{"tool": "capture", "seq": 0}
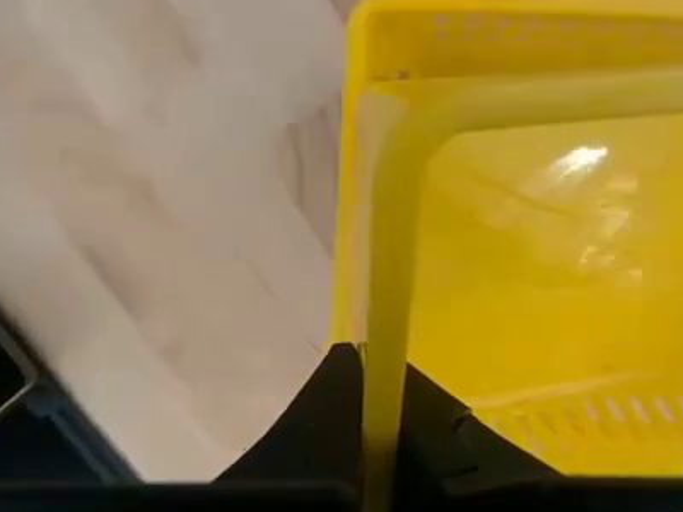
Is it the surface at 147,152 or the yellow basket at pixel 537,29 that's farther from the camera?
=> The surface at 147,152.
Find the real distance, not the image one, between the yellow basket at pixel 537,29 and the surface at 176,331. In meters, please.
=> About 0.173 metres.
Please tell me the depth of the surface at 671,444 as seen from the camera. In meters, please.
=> About 0.178 metres.
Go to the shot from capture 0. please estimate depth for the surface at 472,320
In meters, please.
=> About 0.186 metres.
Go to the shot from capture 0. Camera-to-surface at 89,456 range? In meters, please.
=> About 0.263 metres.
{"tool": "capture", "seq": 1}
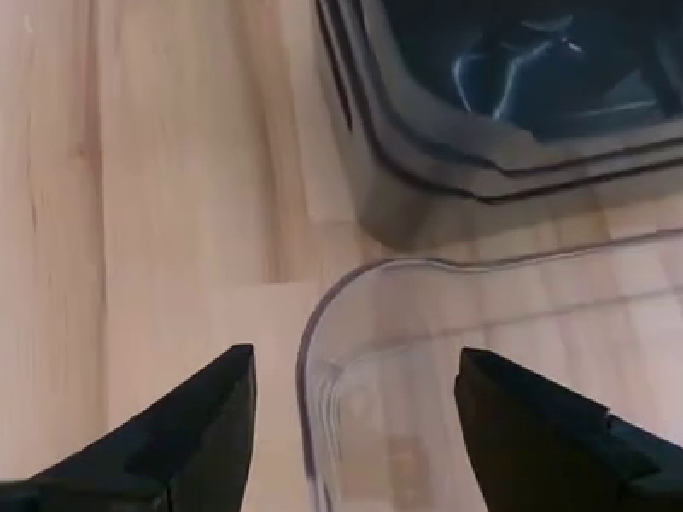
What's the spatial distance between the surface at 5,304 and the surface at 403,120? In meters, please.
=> About 0.191 metres.
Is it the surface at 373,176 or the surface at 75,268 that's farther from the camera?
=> The surface at 75,268.
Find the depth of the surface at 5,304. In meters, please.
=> About 0.232 metres.
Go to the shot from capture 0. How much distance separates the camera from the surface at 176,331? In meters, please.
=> About 0.230 metres.
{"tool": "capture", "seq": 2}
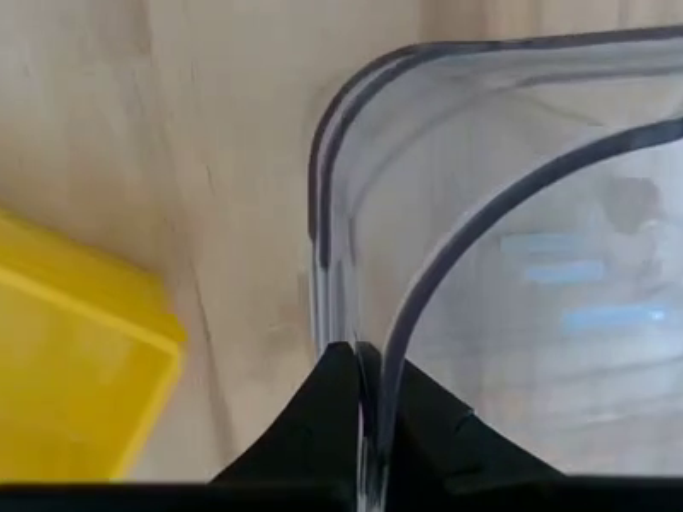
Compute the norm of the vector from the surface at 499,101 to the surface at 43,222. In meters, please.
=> About 0.211 metres.
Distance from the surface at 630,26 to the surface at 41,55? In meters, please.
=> About 0.254 metres.
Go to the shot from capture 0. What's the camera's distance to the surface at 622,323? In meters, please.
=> About 0.194 metres.
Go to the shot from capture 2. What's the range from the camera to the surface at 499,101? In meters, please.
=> About 0.254 metres.
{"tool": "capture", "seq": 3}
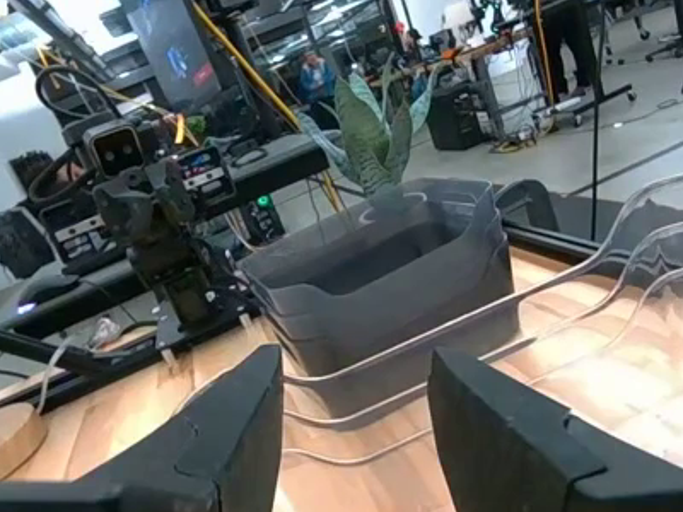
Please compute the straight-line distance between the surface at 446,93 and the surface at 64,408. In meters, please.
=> About 4.565 metres.
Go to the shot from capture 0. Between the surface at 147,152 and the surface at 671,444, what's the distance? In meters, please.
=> About 0.203 metres.
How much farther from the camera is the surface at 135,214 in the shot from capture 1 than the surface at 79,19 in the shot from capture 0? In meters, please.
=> 0.062 metres.
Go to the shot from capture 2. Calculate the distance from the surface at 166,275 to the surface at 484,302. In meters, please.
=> About 0.156 metres.
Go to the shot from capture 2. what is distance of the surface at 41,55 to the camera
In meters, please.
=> About 0.216 metres.
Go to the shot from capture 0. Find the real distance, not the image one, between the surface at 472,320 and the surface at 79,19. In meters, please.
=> About 0.169 metres.
